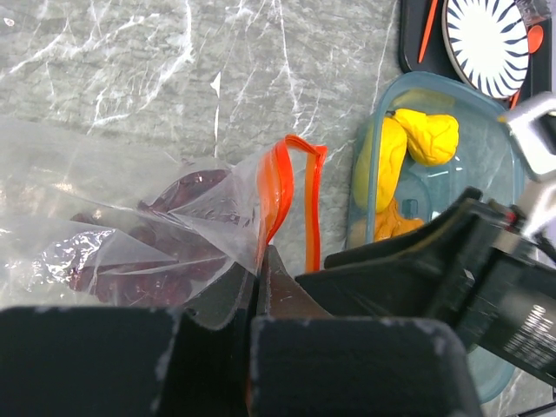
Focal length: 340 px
The spot at [494, 249] has a depth from the camera of 15.6 cm.
The segment joining the spot at [281, 56] and the spot at [494, 249] has a length of 31.6 cm.
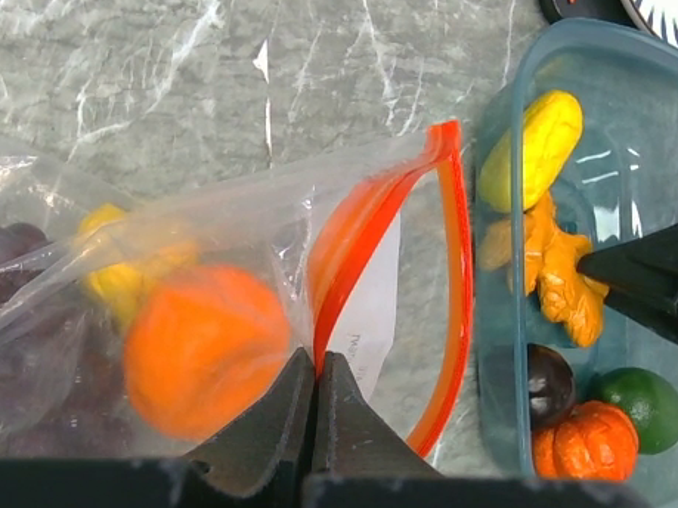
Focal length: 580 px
The spot at [31, 138] has a depth from the camera of 30.9 cm.
The segment joining the spot at [31, 138] and the spot at [601, 112] has a length of 45.8 cm.
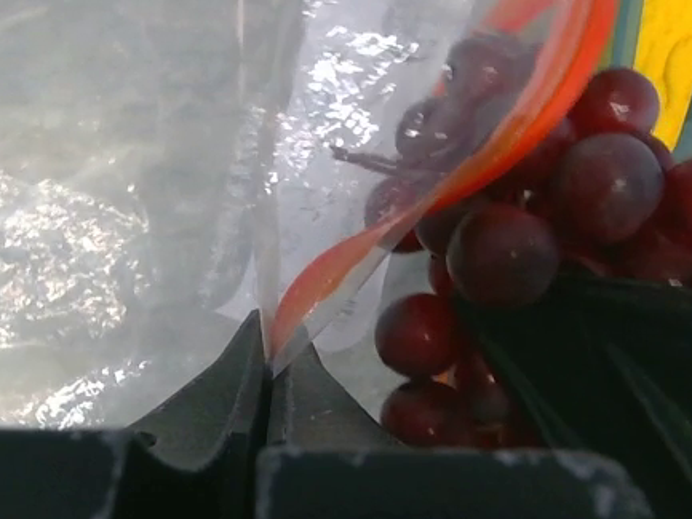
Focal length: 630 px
The spot at [104, 233] has a depth from the camera of 27.3 cm.
The segment joining the spot at [560, 213] and the spot at [104, 233] has a length of 21.0 cm.
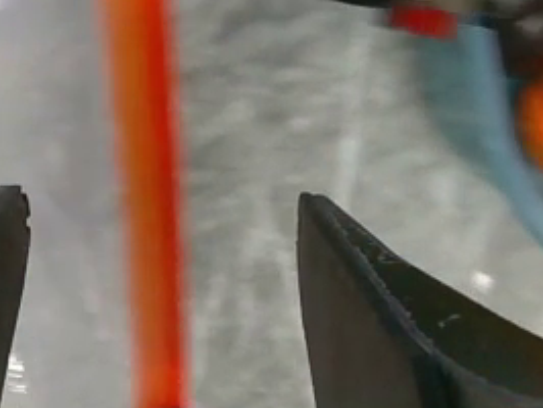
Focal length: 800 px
The spot at [333, 219] has a depth from the camera of 13.2 cm.
The segment joining the spot at [217, 331] and the spot at [333, 219] has a length of 20.4 cm.
